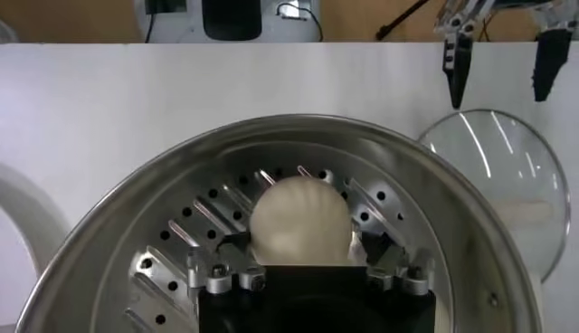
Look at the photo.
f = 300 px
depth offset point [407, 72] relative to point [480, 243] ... 9.0 in
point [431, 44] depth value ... 17.2 in
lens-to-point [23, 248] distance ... 11.8 in
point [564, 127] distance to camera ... 18.1 in
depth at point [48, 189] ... 13.0 in
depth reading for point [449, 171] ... 8.0 in
